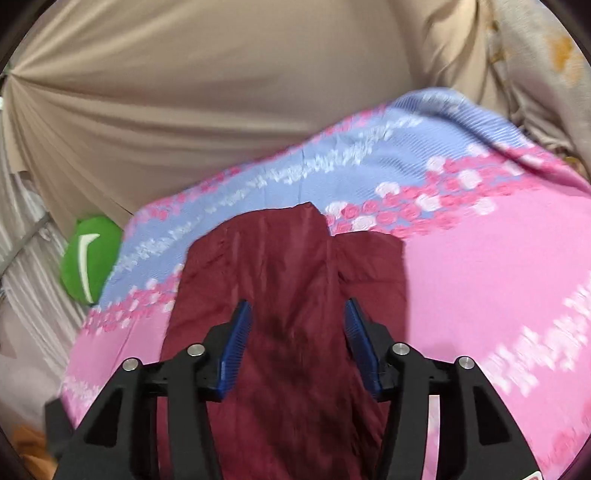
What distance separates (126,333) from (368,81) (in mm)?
812

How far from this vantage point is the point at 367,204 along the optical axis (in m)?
0.36

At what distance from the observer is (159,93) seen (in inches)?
15.47

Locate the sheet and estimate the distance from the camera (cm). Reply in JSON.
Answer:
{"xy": [484, 258], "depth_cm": 20.6}

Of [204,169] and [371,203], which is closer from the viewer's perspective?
[371,203]

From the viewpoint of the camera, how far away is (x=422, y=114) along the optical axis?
1.265 ft

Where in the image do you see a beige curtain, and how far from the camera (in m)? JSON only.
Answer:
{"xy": [202, 90], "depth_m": 0.411}

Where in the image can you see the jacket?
(292, 266)

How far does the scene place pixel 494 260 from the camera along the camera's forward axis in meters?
0.20

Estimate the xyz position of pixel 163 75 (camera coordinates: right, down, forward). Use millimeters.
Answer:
(-293, -371, 358)

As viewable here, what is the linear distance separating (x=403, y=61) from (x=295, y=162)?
0.37 m

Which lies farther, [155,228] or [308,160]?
[155,228]

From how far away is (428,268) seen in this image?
23.8cm

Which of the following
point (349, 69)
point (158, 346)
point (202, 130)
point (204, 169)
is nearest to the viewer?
point (158, 346)

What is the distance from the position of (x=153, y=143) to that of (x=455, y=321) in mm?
707

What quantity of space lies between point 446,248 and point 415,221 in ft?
0.21

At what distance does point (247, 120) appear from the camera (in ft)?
1.61

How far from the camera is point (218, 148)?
54.1cm

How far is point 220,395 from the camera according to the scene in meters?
0.06

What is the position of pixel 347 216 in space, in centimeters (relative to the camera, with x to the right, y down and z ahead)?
(8.1, -3.7, 36.1)

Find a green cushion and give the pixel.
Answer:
(90,258)
